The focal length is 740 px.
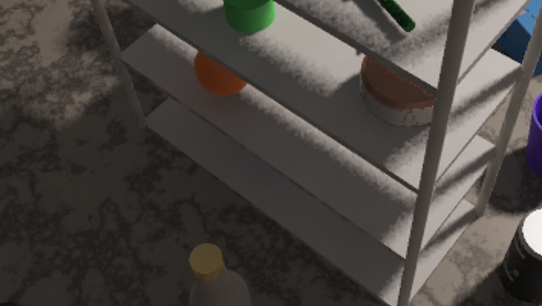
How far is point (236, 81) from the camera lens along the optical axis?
838 millimetres

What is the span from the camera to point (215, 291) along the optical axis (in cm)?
70.9

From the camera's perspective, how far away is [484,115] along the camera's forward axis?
26.20 inches

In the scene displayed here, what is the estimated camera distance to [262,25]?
732 mm

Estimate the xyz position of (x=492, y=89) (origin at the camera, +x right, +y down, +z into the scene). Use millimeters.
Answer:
(206, -59, 680)

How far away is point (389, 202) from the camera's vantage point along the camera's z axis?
78.6cm

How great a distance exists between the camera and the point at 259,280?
0.914 meters

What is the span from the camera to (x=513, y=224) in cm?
92.8

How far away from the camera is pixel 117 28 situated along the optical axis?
3.778 feet

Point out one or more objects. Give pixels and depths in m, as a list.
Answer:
- cylinder (247, 8): 0.708 m
- bolt (394, 9): 0.535 m
